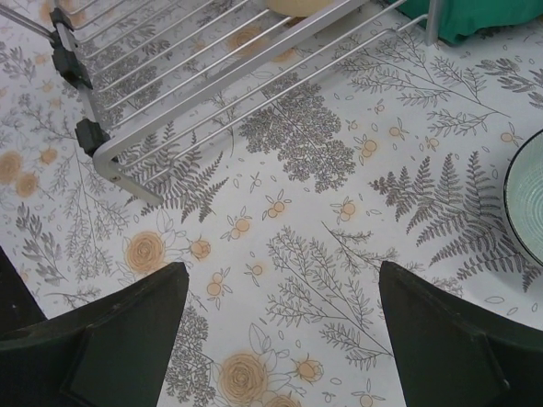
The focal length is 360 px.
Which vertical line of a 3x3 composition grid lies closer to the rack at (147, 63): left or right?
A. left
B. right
A
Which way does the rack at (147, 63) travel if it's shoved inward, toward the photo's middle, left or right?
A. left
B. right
B
